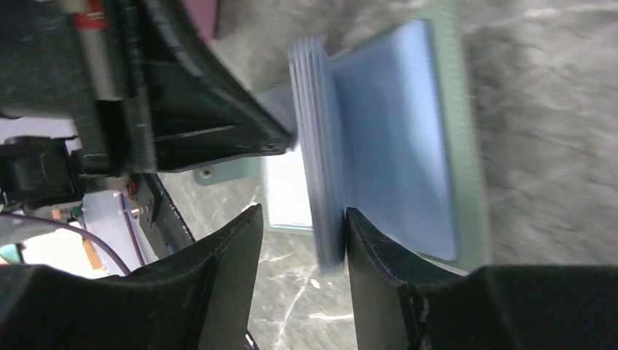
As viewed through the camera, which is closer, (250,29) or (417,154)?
(417,154)

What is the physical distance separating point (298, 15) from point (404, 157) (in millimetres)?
110

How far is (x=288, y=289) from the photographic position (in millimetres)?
251

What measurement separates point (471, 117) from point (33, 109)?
0.177 meters

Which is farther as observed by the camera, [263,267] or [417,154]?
[263,267]

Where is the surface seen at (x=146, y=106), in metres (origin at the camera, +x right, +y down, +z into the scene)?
(-0.076, -0.031, 0.143)

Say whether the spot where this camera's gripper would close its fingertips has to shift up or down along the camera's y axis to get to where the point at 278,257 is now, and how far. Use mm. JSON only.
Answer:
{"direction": "down", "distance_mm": 49}

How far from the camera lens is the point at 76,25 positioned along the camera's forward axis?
0.108 meters

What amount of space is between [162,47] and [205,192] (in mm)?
207

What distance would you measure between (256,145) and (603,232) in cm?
16.4

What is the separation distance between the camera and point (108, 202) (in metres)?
0.616

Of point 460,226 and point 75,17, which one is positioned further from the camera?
point 460,226

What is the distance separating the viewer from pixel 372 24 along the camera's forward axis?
0.510 feet

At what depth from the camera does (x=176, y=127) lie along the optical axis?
164 millimetres

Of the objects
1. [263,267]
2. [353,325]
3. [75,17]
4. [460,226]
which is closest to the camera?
[75,17]

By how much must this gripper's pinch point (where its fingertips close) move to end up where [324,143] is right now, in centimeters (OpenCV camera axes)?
(1.0, -3.2, -1.2)

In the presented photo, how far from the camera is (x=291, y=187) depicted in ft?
0.663

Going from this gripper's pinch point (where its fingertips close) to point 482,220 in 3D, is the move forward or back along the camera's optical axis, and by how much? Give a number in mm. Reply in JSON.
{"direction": "back", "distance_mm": 24}

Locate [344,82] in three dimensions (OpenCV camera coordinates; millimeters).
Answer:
(15, -46, 160)

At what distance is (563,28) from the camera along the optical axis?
0.350 feet

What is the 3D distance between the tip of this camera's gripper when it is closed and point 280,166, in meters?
0.064

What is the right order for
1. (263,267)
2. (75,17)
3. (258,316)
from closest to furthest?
(75,17) < (263,267) < (258,316)

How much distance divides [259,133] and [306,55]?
0.208 feet

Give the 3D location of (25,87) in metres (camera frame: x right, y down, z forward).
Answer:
(-0.113, -0.034, 0.122)

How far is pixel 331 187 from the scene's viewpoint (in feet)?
0.453

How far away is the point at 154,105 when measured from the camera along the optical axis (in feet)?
0.495

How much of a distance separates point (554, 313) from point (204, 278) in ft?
0.218
